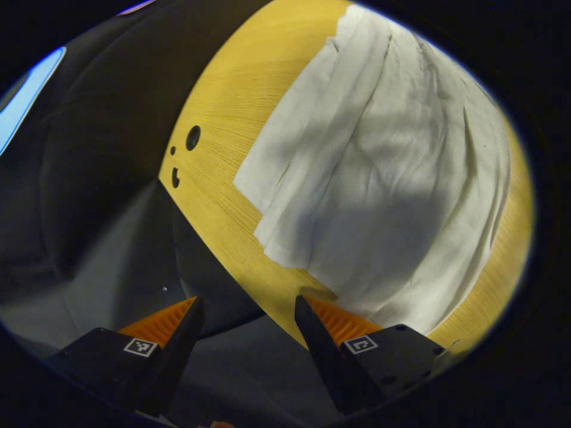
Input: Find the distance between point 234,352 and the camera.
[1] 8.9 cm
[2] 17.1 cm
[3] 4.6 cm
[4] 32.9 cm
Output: 4
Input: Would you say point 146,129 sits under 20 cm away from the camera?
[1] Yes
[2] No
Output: 2
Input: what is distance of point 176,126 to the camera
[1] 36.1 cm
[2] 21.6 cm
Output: 1
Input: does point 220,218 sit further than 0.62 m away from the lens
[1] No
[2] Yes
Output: 1
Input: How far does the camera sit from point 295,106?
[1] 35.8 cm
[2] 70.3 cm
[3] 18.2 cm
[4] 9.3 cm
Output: 3
